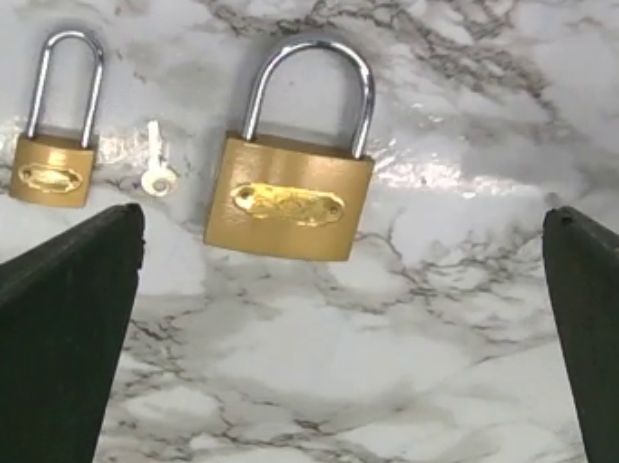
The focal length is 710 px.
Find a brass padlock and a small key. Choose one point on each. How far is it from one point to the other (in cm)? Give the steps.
Brass padlock: pixel (287, 197), depth ≈ 30.7 cm
Small key: pixel (158, 178), depth ≈ 30.9 cm
Offset across the image ≈ 5.7 cm
Depth offset = 30.9 - 30.7 = 0.2 cm
Straight-line distance = √(offset across the image² + depth offset²) = √(5.7² + 0.2²) = 5.7 cm
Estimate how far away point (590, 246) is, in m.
0.119
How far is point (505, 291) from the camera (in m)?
0.371
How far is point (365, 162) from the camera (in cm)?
31.5
